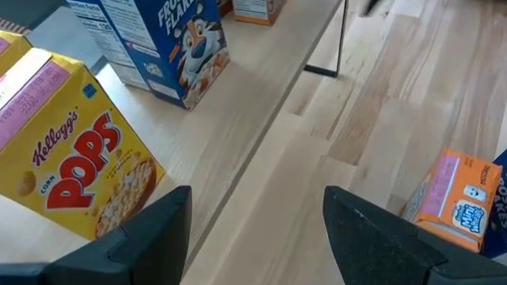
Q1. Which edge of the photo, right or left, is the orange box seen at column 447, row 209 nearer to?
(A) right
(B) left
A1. (A) right

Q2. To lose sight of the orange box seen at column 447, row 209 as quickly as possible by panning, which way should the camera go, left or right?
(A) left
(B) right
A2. (A) left

